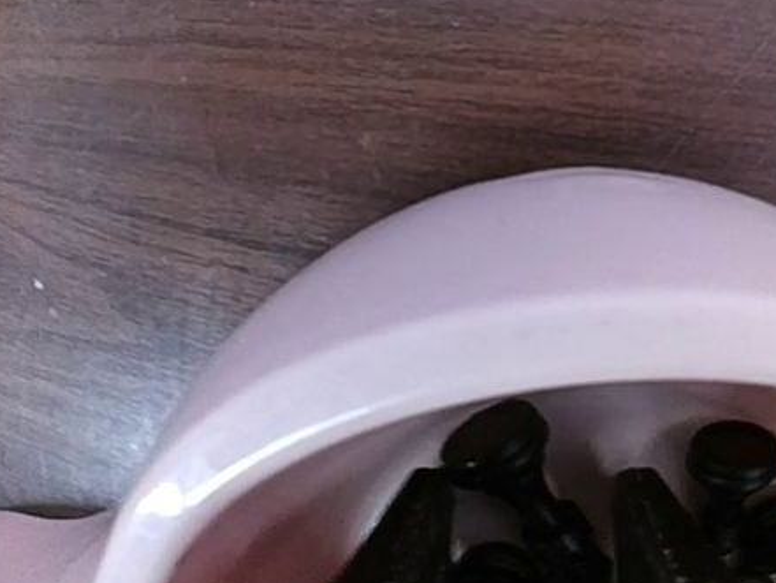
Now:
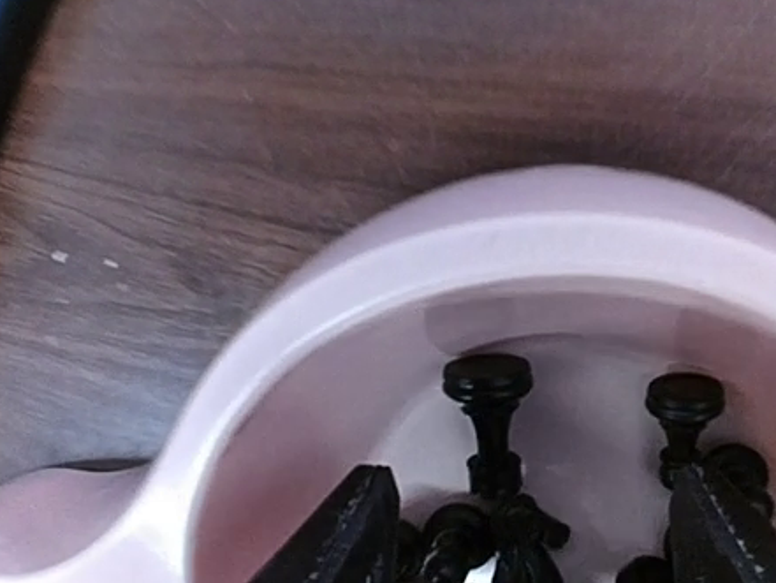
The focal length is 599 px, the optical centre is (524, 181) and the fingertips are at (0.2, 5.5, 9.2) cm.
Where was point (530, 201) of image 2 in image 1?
[574, 263]
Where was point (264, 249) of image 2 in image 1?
[210, 271]
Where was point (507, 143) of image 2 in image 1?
[513, 137]
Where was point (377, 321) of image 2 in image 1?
[360, 434]
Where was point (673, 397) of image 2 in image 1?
[720, 461]
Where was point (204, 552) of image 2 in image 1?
out of view
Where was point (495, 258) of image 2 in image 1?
[528, 357]
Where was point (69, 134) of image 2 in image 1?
out of view
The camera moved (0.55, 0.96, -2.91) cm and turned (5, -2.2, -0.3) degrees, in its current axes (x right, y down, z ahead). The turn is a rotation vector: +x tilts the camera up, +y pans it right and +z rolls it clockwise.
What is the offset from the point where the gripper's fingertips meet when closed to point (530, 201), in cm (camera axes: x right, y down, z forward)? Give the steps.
Same point in image 1: (574, 263)
Lens distortion: small
With the camera's turn undone = (574, 263) rotated by (-5, 2.2, 0.3) degrees = (598, 318)
Parallax in y = 318 - 201 = 117 px
Pixels from centre = 318 - 181 = 137 px
Depth = (focal length * move down - pixels from centre * move ahead) / parallax = (599 * 0.96 - 137 * (-2.91)) / 117 = (575.04 - (-398.67)) / 117 = 973.71 / 117 = 8.3 cm
Right of the camera = (x - centre x) * depth / focal length = (530 - 524) * 8.3 / 599 = 0.1 cm
Down from the camera = (y - centre y) * depth / focal length = (201 - 181) * 8.3 / 599 = 0.3 cm
From the fingertips = (right, down, depth) - fingertips = (0.1, 0.3, 8.3) - (0.2, 5.5, 9.2) = (-0.1, -5.2, -0.9) cm
Is that point where the fingertips would close? no
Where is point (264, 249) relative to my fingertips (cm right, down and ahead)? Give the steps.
Same point in image 1: (210, 271)
Lens distortion: large, but it has little effect on this depth
With the camera's turn undone = (210, 271) rotated by (-5, 2.2, 0.3) degrees = (233, 321)
Parallax in y = 321 - 249 = 72 px
Pixels from centre = 321 - 181 = 140 px
Depth = (focal length * move down - pixels from centre * move ahead) / parallax = (599 * 0.96 - 140 * (-2.91)) / 72 = (575.04 - (-407.4)) / 72 = 982.44 / 72 = 13.6 cm
Right of the camera ≈ -6.3 cm
Down from the camera ≈ 1.7 cm
From the fingertips = (right, down, depth) - fingertips = (-6.3, 1.7, 13.6) - (0.2, 5.5, 9.2) = (-6.5, -3.8, 4.4) cm
Is that point where the fingertips would close? no
